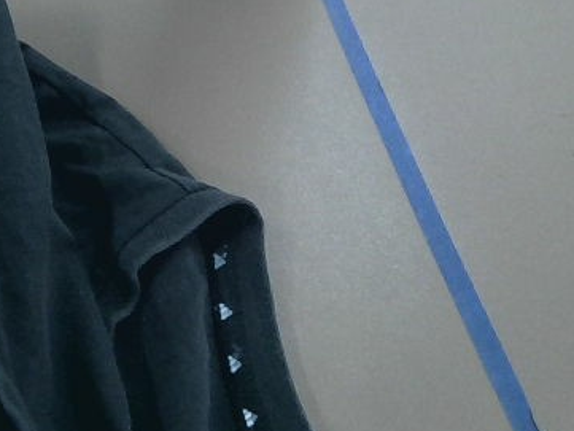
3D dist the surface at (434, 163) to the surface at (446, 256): 45 mm
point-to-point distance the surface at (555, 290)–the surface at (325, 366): 97 mm
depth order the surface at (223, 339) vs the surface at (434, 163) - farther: the surface at (434, 163)
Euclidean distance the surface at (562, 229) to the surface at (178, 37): 187 mm
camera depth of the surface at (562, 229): 312 mm
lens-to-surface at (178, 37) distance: 343 mm
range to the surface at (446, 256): 299 mm
